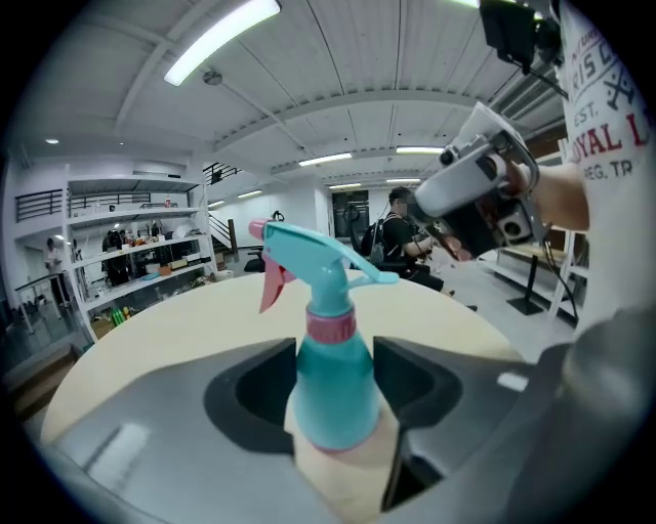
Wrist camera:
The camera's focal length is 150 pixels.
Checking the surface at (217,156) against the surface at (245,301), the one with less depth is the surface at (245,301).
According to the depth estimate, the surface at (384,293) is 44 cm from the camera.
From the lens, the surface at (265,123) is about 190 cm away.
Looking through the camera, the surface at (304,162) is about 308 cm away.
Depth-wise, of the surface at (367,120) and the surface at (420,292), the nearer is the surface at (420,292).
